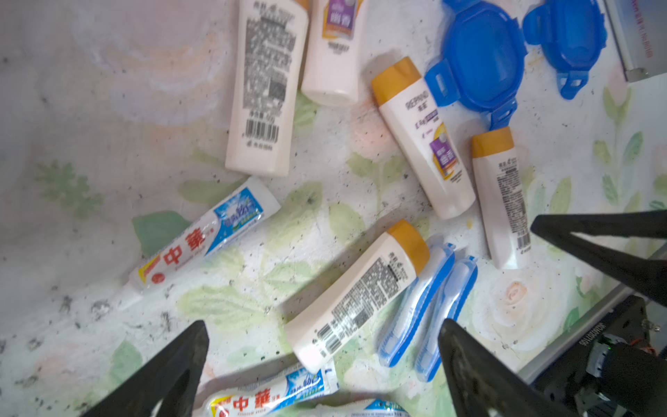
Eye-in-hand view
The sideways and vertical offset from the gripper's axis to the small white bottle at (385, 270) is 0.045 metres right and 0.034 metres down.
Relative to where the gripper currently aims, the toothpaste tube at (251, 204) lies 0.049 metres left and 0.017 metres up.
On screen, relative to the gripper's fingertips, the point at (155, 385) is lower.
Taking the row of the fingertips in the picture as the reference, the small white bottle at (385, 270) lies above it.
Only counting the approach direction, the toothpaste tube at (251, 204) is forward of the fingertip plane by 0.075 metres.
